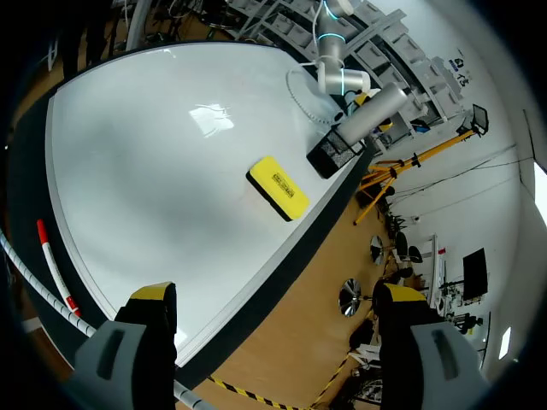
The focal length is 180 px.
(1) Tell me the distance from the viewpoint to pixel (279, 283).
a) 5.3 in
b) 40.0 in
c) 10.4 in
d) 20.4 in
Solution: c)
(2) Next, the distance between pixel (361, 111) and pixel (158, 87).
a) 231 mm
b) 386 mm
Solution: b)
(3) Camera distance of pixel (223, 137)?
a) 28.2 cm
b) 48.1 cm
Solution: a)
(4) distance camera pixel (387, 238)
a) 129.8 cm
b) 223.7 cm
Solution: b)
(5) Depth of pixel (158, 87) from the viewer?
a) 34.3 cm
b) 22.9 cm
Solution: b)
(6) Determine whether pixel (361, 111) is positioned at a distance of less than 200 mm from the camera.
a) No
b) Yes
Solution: a)
